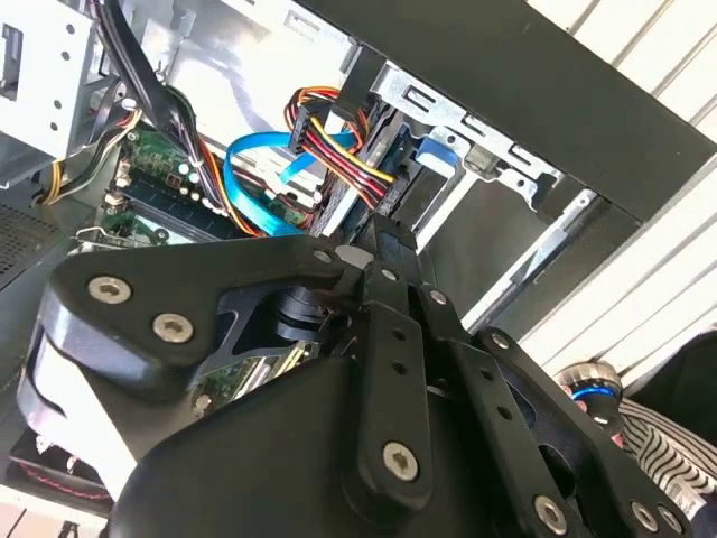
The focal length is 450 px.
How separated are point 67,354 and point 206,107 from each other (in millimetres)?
305

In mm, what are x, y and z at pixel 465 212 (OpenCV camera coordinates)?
(82, -40, 334)

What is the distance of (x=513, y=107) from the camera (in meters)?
0.155

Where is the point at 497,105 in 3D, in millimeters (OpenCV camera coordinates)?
(50, -56, 155)

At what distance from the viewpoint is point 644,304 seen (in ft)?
1.354

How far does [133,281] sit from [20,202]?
0.351m

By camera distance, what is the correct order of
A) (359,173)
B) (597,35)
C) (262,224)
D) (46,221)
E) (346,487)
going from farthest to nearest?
(46,221)
(597,35)
(359,173)
(262,224)
(346,487)

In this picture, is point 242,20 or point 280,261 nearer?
point 280,261

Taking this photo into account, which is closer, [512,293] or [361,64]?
[361,64]

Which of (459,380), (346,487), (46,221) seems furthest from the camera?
(46,221)

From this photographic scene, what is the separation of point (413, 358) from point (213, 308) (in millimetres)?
40

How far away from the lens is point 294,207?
338 mm

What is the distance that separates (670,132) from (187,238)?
33.0cm

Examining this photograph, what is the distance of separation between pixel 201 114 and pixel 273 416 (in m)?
0.319

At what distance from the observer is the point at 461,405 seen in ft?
0.304

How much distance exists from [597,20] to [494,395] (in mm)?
307

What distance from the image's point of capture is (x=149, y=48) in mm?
257

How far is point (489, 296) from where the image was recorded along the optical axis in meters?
0.210

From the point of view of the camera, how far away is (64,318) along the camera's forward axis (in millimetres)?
67

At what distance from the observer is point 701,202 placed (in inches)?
13.94

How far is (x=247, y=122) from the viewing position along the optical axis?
0.339 meters

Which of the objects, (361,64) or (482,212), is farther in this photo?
(482,212)

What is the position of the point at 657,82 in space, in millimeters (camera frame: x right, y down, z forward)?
(213, -130, 312)
